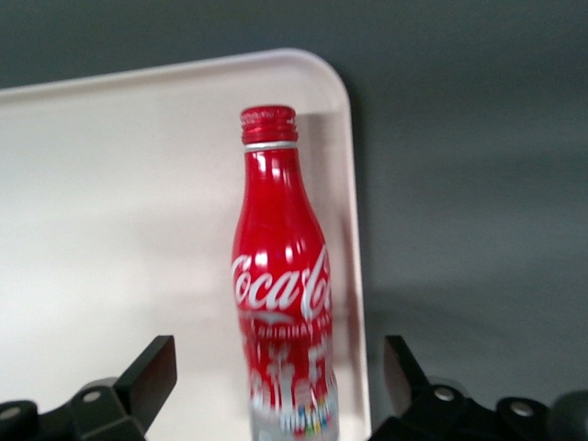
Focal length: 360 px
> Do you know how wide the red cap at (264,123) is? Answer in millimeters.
18 mm
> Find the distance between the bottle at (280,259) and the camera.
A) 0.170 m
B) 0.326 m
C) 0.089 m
A
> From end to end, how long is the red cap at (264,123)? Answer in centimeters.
2.6 cm
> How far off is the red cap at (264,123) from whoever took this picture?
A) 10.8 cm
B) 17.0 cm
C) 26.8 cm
B
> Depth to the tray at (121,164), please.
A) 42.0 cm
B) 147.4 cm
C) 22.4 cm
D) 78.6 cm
C
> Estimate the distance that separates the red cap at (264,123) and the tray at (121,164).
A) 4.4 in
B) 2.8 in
A
